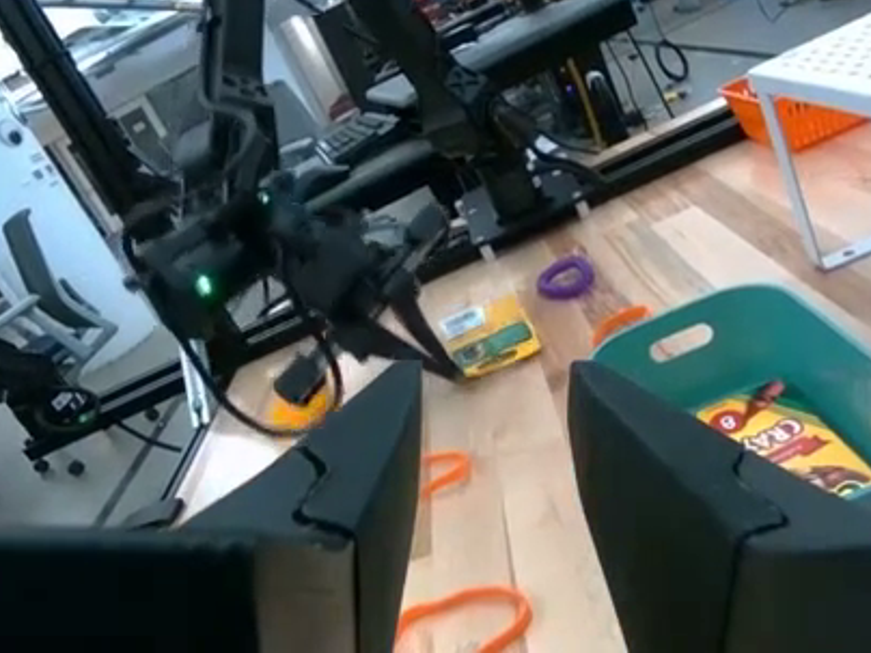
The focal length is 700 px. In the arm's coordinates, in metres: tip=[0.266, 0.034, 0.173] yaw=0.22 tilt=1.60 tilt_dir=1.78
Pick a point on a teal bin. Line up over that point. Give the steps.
Teal bin: at (770, 339)
Where the gripper would land: below the image
Offset right in the image ≈ 0.101 m
Offset up in the image ≈ 0.219 m
Image right, in the arm's axes = (cos(yaw), sin(yaw)) = (cos(0.22), sin(0.22)) = (0.976, 0.218)
Image up, in the arm's axes = (-sin(yaw), cos(yaw)) = (-0.218, 0.976)
Move = offset right × image right + offset up × image up = 0.101 × (0.976, 0.218) + 0.219 × (-0.218, 0.976) = (0.051, 0.236) m
Target = tip + move = (0.266, 0.034) + (0.051, 0.236) = (0.317, 0.270) m
Length of the move = √(0.051² + 0.236²) = 0.241 m
Already lined up (within 0.02 m)? 0.241 ≥ 0.02, so no
